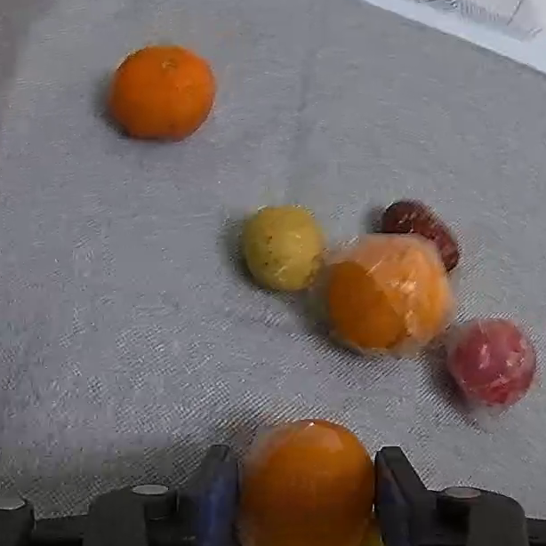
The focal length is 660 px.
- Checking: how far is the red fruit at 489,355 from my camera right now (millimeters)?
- ~212 mm
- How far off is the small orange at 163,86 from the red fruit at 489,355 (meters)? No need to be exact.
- ~0.14 m
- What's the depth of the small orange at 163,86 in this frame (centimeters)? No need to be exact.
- ~22 cm
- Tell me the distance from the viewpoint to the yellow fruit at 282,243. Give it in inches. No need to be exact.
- ~8 in
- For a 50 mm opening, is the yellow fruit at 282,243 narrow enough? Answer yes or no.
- yes
